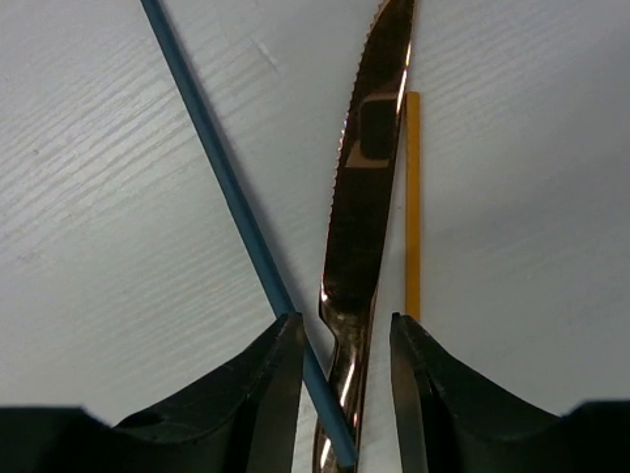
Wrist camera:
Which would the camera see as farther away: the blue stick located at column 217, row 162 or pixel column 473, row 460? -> The blue stick located at column 217, row 162.
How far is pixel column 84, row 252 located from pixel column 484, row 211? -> 13.9 cm.
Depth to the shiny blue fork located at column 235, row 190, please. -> I can't tell, because I don't see any shiny blue fork.
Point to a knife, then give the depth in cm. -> column 369, row 178, 16.8 cm
